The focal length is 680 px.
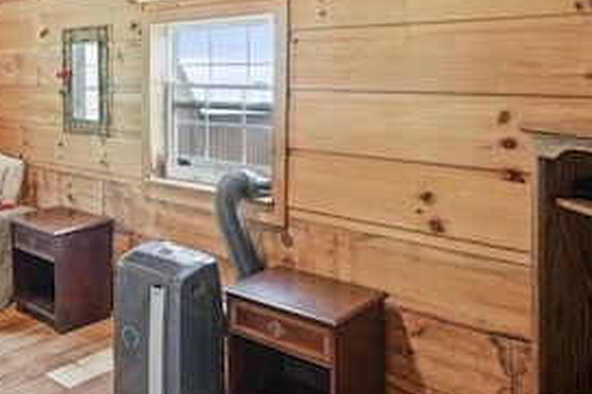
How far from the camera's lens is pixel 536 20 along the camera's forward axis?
7.73ft

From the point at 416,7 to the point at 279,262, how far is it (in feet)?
4.10

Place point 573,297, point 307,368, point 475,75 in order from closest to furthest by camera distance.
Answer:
point 573,297
point 475,75
point 307,368

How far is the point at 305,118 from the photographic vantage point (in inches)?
117

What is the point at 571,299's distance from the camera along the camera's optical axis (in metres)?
2.08

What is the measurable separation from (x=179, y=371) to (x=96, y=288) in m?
1.43

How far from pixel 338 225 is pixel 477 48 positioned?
90cm

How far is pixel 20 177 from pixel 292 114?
7.90 feet

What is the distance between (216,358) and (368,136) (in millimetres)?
1102

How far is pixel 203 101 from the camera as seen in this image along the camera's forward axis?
3.55 meters

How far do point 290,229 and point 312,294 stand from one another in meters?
0.42

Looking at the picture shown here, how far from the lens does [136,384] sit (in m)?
2.73

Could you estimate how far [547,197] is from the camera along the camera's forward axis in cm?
199

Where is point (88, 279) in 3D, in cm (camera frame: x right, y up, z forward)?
(-122, -48, 383)

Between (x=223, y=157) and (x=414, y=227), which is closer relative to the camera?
(x=414, y=227)

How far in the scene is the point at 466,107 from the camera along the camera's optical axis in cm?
253

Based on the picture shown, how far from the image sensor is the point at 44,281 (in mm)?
4227

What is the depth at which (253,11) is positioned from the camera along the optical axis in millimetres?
3084

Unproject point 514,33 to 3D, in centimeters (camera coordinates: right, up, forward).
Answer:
(71, 55, 240)

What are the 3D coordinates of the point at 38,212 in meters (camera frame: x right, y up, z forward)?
(-1.67, -0.10, 4.14)

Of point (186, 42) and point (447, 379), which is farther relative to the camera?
point (186, 42)

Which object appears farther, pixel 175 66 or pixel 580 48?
pixel 175 66

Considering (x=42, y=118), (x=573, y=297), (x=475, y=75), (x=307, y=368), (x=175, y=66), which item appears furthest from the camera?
(x=42, y=118)
